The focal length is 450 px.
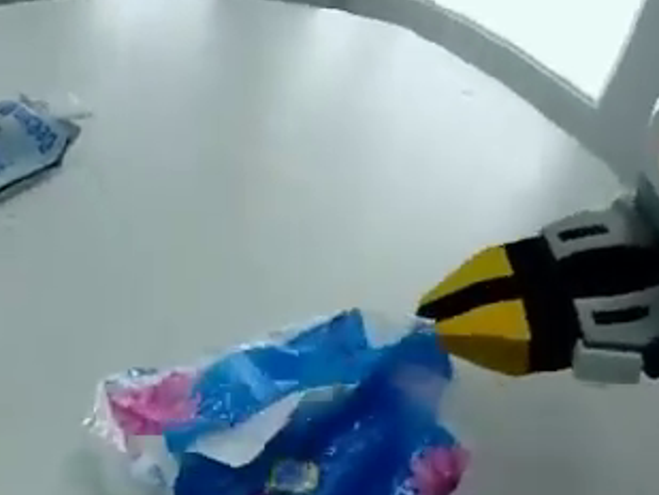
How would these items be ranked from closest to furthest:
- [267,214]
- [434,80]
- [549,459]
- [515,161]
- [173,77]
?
[549,459] → [267,214] → [173,77] → [515,161] → [434,80]

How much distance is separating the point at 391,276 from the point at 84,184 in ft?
0.650

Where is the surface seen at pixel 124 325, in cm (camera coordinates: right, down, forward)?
(-9.3, 3.4, 18.9)

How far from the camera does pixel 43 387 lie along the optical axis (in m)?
0.153

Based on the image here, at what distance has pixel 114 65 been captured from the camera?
1.320 ft

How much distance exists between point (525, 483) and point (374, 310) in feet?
0.416

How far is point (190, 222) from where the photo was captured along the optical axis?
25.3 centimetres

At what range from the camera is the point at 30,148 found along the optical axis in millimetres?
254

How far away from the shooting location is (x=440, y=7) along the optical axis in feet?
6.161

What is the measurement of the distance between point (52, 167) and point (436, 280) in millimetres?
261

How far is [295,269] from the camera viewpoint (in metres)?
0.251

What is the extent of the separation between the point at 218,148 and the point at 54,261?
15.5cm

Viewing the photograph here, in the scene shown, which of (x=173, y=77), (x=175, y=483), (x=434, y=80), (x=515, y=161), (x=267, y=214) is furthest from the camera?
(x=434, y=80)

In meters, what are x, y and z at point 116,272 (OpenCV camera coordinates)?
(-0.107, 0.010, 0.211)

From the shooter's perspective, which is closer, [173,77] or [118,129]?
[118,129]

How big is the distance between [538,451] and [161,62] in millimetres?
468

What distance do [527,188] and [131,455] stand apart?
488 millimetres

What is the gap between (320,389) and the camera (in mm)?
135

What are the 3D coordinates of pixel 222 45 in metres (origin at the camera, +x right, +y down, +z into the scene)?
(-0.114, -0.254, 0.512)

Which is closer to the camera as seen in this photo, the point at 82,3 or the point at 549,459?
the point at 549,459

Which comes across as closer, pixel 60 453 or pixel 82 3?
pixel 60 453

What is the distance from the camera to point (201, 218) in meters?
0.259

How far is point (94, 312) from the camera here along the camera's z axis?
189 millimetres
